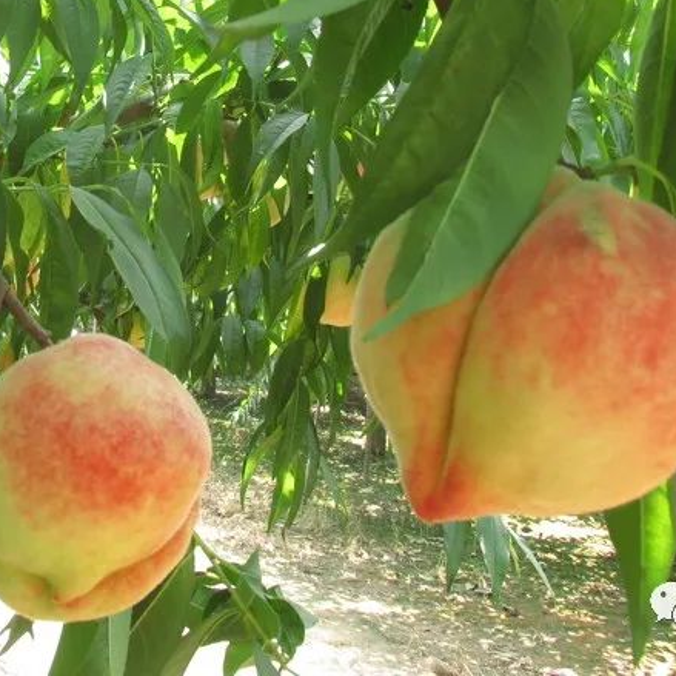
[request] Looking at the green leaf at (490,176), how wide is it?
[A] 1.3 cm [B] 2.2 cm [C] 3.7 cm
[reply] [C] 3.7 cm
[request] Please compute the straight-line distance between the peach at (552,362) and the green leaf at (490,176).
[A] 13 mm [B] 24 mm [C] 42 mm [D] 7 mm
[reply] [C] 42 mm
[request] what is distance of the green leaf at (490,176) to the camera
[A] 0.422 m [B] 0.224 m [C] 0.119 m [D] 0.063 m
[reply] [A] 0.422 m
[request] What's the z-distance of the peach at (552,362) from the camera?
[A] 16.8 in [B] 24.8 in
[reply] [A] 16.8 in
